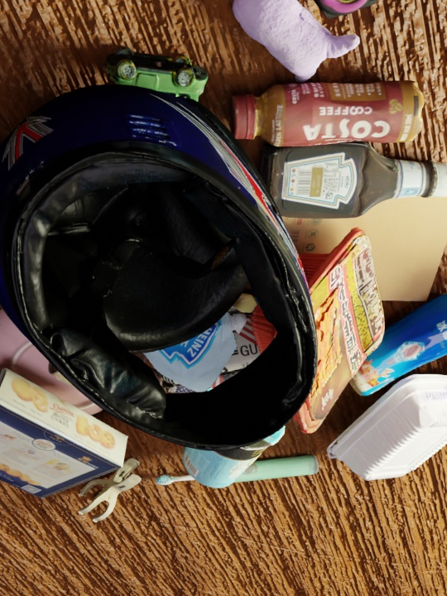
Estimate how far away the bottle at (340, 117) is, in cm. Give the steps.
Edges: (233, 117), (422, 110)
True size ~ 17.6 cm
Size in the image = sqrt((422 - 233)**2 + (117 - 110)**2) = 189 px
Focal length ~ 760 px
Depth = focal length * true size / size in the image = 760 * 17.6 / 189 = 70.8 cm
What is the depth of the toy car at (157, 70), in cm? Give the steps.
Edges: (106, 60), (207, 81)
True size ~ 9.2 cm
Size in the image = sqrt((207 - 106)**2 + (81 - 60)**2) = 103 px
Depth = focal length * true size / size in the image = 760 * 9.2 / 103 = 67.9 cm
